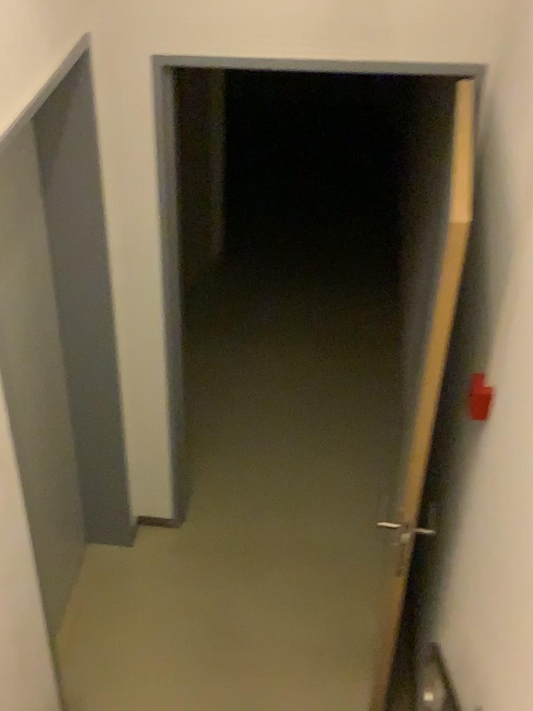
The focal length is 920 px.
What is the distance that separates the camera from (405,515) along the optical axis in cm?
258

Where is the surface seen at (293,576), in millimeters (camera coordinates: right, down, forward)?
(114, 914, 3777)

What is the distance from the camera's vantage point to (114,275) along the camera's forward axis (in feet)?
10.5

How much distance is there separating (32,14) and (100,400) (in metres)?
1.58

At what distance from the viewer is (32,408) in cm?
299

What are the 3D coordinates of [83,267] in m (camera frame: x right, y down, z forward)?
(-0.63, -0.30, 3.14)

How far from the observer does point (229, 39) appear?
9.02 feet

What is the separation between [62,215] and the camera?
302 centimetres

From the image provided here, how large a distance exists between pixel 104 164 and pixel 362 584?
196 centimetres

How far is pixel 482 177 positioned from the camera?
269 cm

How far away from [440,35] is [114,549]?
237 centimetres

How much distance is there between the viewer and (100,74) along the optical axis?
2845 millimetres

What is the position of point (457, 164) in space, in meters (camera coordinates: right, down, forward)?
(0.47, -0.47, 2.30)

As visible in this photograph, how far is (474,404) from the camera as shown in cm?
257

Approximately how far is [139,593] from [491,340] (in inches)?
76.5

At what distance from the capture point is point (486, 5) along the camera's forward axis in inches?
105
